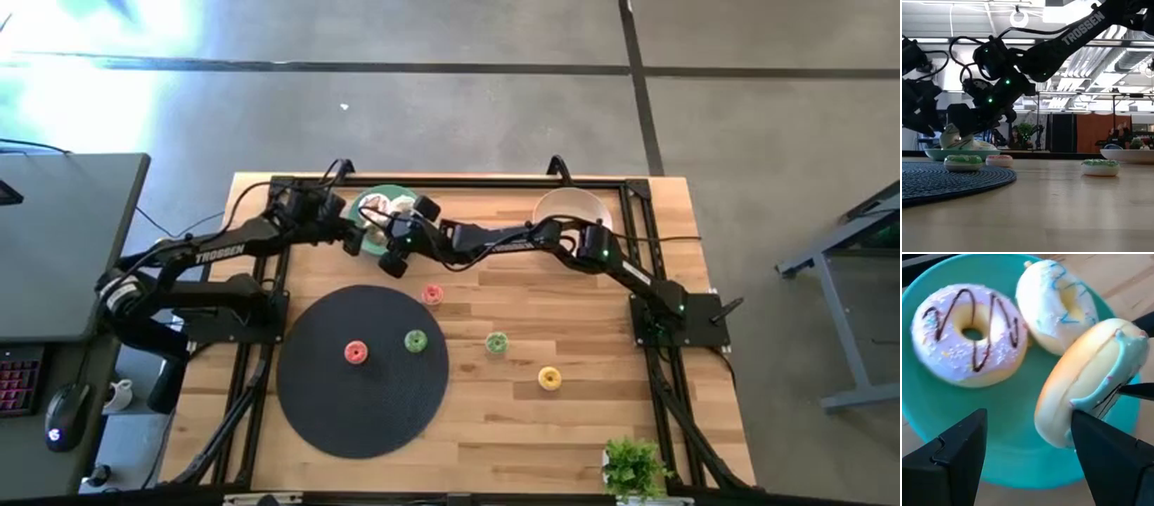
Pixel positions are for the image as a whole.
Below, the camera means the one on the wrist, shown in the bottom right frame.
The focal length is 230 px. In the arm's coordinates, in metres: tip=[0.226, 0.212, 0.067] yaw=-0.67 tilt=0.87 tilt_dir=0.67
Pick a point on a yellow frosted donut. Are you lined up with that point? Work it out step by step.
Yellow frosted donut: pixel (1089, 381)
Going straight down, the gripper lands at: (1031, 425)
Offset right in the picture ≈ 0.018 m
Offset up in the picture ≈ 0.012 m
Picture right, in the arm's axes = (cos(yaw), sin(yaw)) = (cos(-0.67), sin(-0.67)) = (0.784, -0.621)
Picture up, in the arm's axes = (-sin(yaw), cos(yaw)) = (0.621, 0.784)
Move = offset right × picture right + offset up × picture up = 0.018 × (0.784, -0.621) + 0.012 × (0.621, 0.784) = (0.022, -0.002) m
Target = tip + move = (0.226, 0.212) + (0.022, -0.002) = (0.248, 0.210) m
Length of the move = √(0.022² + (-0.002)²) = 0.022 m
Lined up (within 0.02 m)? 0.022 ≥ 0.02, so no
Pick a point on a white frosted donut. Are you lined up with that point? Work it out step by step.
White frosted donut: pixel (1058, 304)
Going straight down, the gripper lands at: (1031, 425)
Offset right in the picture ≈ 0.026 m
Offset up in the picture ≈ 0.093 m
Picture right, in the arm's axes = (cos(yaw), sin(yaw)) = (cos(-0.67), sin(-0.67)) = (0.784, -0.621)
Picture up, in the arm's axes = (-sin(yaw), cos(yaw)) = (0.621, 0.784)
Move = offset right × picture right + offset up × picture up = 0.026 × (0.784, -0.621) + 0.093 × (0.621, 0.784) = (0.078, 0.057) m
Target = tip + move = (0.226, 0.212) + (0.078, 0.057) = (0.304, 0.269) m
Length of the move = √(0.078² + 0.057²) = 0.097 m
Lined up (within 0.02 m)? 0.097 ≥ 0.02, so no
